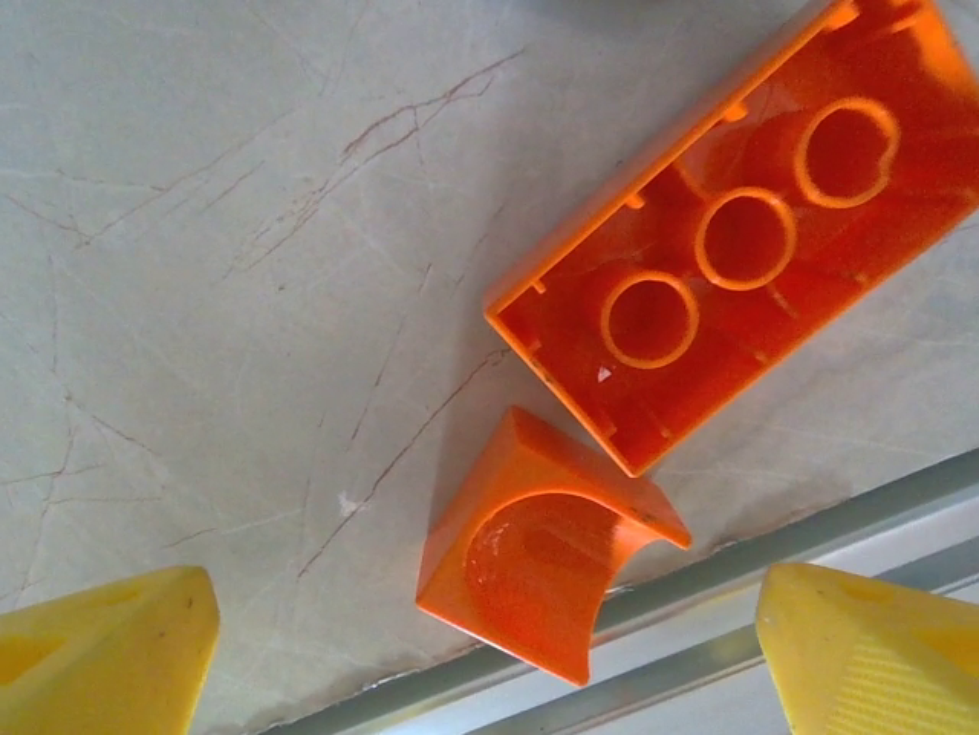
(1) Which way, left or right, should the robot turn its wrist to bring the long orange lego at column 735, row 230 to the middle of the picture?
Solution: Right
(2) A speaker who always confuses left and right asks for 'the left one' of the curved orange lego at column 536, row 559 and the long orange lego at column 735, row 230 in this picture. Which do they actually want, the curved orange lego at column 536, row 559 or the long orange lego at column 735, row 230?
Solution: The long orange lego
